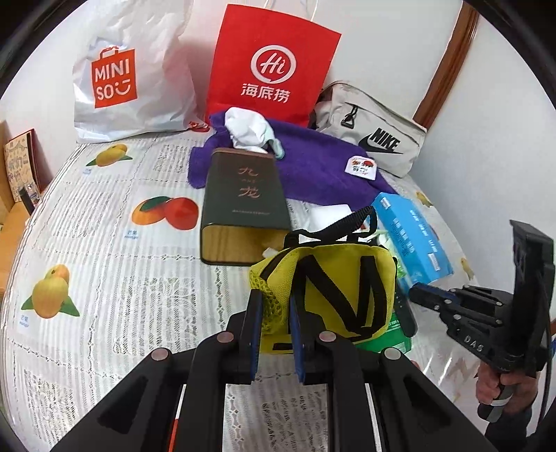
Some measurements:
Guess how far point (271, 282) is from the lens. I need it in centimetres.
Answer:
12 centimetres.
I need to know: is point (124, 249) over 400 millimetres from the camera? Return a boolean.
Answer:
False
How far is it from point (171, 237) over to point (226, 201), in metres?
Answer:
Somewhere around 0.08 metres.
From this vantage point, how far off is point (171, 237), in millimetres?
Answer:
Estimated at 209 millimetres.
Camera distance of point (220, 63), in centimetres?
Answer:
Around 28 centimetres.
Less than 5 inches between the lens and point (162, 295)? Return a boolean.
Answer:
False
